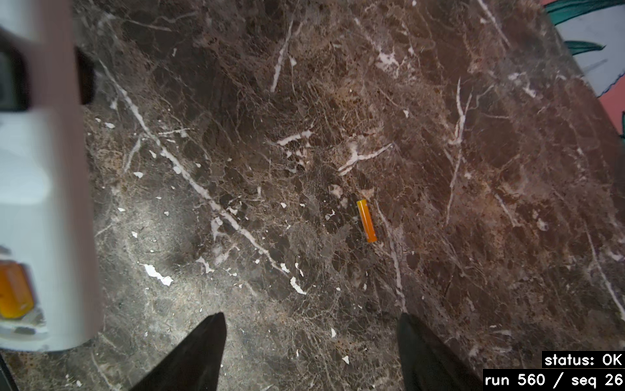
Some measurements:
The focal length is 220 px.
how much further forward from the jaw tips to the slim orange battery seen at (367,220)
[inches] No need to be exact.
Approx. 5 inches
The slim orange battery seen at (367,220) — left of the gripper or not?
Nope
